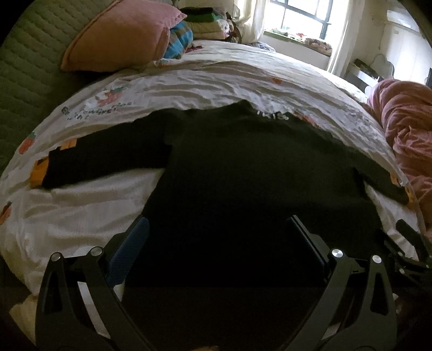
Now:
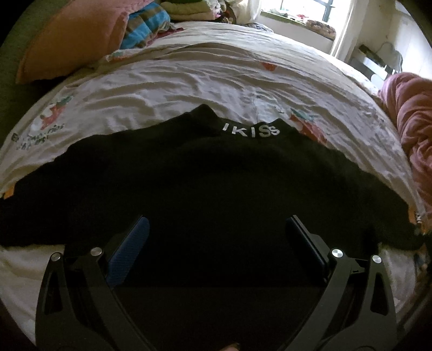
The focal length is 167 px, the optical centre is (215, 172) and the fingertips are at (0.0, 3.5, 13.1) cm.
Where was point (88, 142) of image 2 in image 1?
[166, 112]
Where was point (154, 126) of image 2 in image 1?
[215, 108]
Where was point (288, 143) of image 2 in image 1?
[294, 123]
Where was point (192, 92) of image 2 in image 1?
[231, 94]
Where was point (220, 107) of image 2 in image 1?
[252, 103]
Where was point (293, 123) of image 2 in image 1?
[296, 115]
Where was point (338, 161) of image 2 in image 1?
[327, 136]
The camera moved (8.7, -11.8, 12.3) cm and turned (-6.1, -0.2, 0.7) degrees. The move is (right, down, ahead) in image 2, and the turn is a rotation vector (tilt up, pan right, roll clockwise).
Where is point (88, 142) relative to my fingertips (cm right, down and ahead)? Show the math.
In image 1: (166, 112)
Lens distortion: too large to triangulate
Depth by eye ≈ 18.4 cm
Right of the camera ≈ -18.2 cm
Down from the camera ≈ -4.1 cm
From the fingertips = (right, down, depth) - fingertips = (-18.2, -4.1, 18.4) - (0.0, 3.5, 13.1) = (-18.2, -7.6, 5.3) cm
If I closed now, would that point be between the fingertips? no
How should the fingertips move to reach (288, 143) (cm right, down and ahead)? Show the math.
In image 1: (294, 123)
Lens distortion: too large to triangulate
Depth by eye ≈ 23.3 cm
Right of the camera ≈ 11.0 cm
Down from the camera ≈ -4.4 cm
From the fingertips = (right, down, depth) - fingertips = (11.0, -4.4, 23.3) - (0.0, 3.5, 13.1) = (11.0, -7.9, 10.2) cm
If I closed now, would that point be between the fingertips? no
